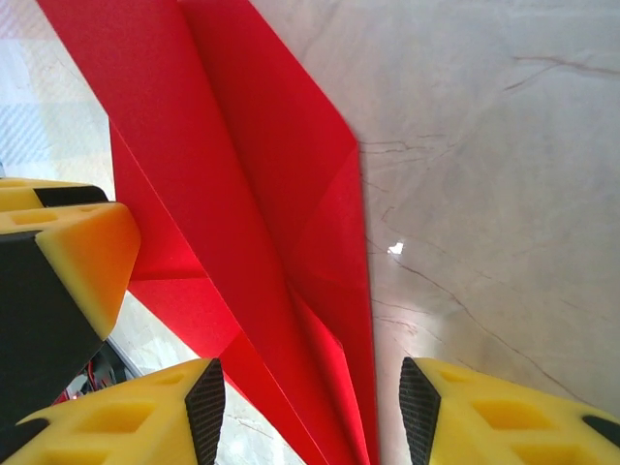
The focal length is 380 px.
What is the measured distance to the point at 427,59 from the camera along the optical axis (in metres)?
0.077

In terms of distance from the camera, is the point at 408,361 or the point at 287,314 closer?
the point at 408,361

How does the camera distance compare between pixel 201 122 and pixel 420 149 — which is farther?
pixel 201 122

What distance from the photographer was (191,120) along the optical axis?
11.1 centimetres

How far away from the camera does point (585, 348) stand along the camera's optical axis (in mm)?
72

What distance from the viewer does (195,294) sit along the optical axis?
140mm

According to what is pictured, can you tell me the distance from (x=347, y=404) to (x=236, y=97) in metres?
0.103

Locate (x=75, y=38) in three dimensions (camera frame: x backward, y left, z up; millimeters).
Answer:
(-97, 59, 50)

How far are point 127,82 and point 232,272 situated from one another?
59 millimetres

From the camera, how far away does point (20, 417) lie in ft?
0.315

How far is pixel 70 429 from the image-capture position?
0.060 meters

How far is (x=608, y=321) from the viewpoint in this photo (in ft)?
0.222

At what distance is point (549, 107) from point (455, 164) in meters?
0.019

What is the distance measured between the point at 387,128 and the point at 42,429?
87mm

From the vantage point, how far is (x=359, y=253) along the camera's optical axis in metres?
0.104

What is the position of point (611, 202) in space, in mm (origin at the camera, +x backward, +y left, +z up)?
(-63, -51, 5)

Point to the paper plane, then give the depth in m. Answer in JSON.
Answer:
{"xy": [243, 174], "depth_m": 0.123}

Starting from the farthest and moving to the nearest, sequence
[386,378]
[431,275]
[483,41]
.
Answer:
[386,378]
[431,275]
[483,41]
